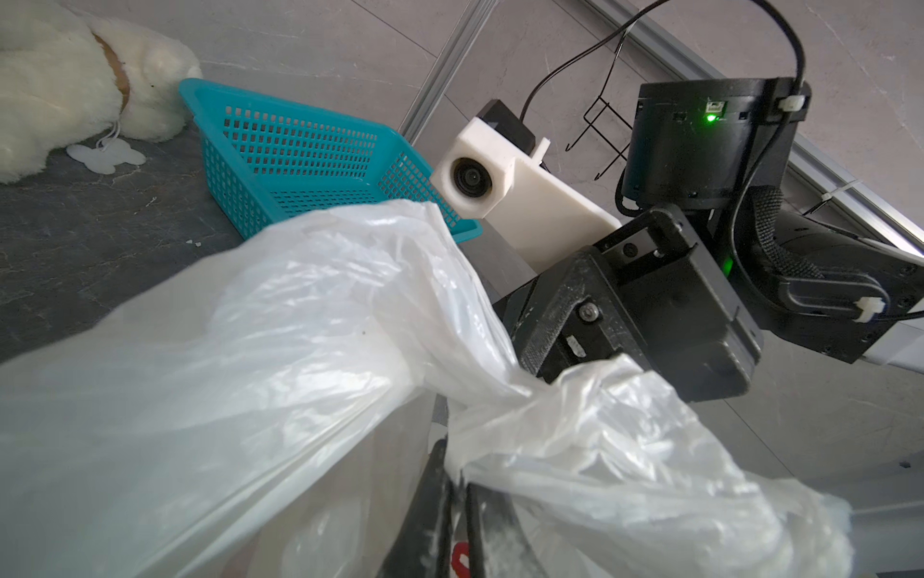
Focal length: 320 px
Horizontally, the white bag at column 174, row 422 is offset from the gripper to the left.
